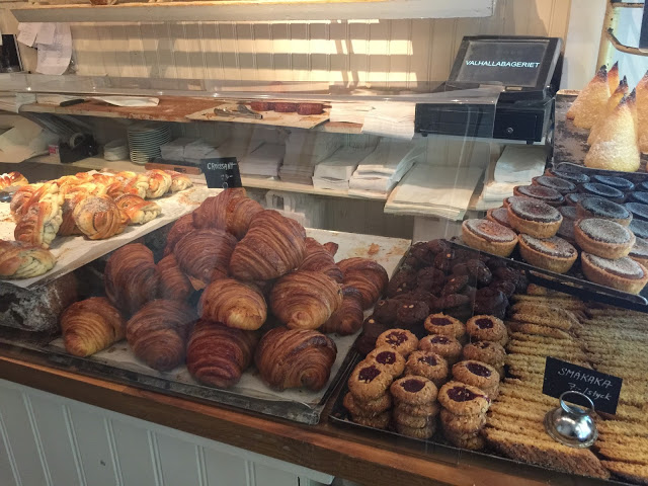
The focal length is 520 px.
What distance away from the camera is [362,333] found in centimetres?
104

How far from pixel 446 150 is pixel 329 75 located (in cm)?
210

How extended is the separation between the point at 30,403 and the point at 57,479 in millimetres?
251

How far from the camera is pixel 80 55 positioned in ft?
11.6

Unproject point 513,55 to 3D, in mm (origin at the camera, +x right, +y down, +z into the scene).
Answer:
(767, -759, 2115)

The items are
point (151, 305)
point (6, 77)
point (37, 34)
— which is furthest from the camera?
point (37, 34)

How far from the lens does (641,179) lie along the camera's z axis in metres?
1.22

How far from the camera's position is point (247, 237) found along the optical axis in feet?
3.34

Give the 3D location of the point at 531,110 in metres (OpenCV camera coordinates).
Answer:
(0.68, -0.44, 1.73)

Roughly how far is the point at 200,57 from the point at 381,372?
288 centimetres

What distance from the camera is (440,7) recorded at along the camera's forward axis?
2.19m

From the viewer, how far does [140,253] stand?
115cm

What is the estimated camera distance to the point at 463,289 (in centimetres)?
103

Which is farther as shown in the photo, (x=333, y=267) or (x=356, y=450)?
(x=333, y=267)

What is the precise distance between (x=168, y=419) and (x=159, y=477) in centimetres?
27

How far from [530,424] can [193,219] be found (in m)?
0.77

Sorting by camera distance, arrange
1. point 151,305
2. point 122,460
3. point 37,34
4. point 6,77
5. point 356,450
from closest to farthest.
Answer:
point 356,450 < point 151,305 < point 122,460 < point 6,77 < point 37,34

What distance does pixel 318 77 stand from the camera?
2998 millimetres

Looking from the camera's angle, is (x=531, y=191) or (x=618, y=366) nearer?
(x=618, y=366)

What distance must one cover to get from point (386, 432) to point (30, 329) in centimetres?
79

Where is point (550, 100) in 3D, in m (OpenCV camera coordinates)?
(0.83, -0.52, 1.91)

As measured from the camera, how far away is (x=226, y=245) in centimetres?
104

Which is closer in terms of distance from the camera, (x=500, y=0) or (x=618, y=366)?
(x=618, y=366)
